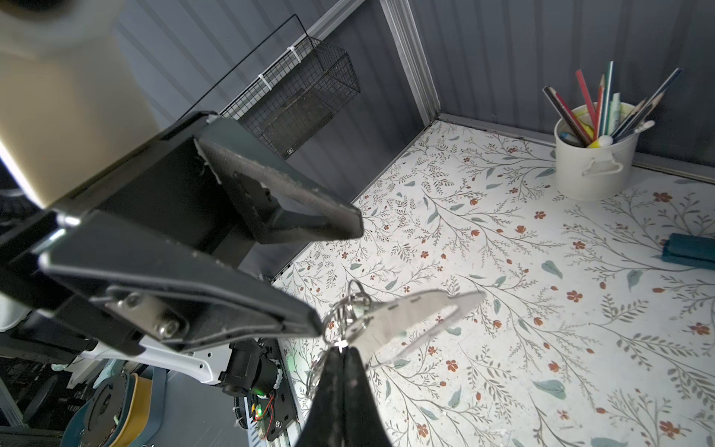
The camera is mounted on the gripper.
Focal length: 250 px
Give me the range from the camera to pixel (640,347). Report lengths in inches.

Approximately 12.0 in.

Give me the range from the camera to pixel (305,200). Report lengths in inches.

Approximately 4.1 in.

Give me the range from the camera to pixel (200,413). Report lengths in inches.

Approximately 24.0 in.

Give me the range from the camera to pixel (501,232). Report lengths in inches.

Approximately 18.5 in.

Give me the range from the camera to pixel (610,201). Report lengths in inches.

Approximately 15.9 in.

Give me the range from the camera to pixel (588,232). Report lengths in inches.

Approximately 15.6 in.

